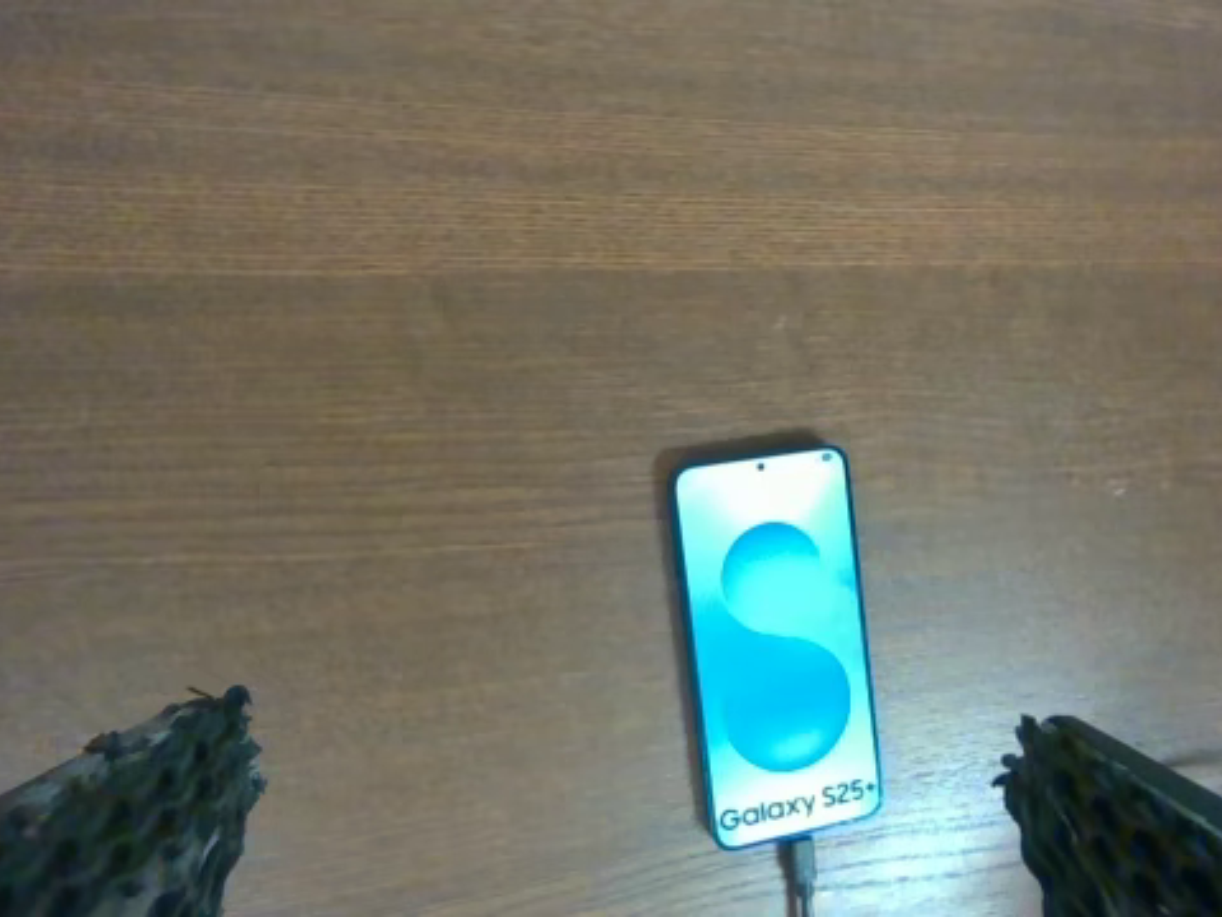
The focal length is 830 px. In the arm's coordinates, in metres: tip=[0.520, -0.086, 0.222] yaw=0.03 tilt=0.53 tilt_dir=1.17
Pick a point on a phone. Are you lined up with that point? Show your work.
Phone: at (762, 510)
Spot straight below the gripper: (502, 560)
Error right in the picture ~ 0.101 m
Error up in the picture ~ 0.019 m
Picture right, in the arm's axes = (cos(yaw), sin(yaw)) = (cos(0.03), sin(0.03)) = (1.000, 0.030)
Picture up, in the arm's axes = (-sin(yaw), cos(yaw)) = (-0.030, 1.000)
Move = error right * picture right + error up * picture up = 0.101 * (1.000, 0.030) + 0.019 * (-0.030, 1.000) = (0.100, 0.022) m
New position = tip + move = (0.520, -0.086) + (0.100, 0.022) = (0.620, -0.064) m
Distance to move = sqrt(0.100**2 + 0.022**2) = 0.102 m
Lined up (within 0.02 m)? 0.102 >= 0.02, so no
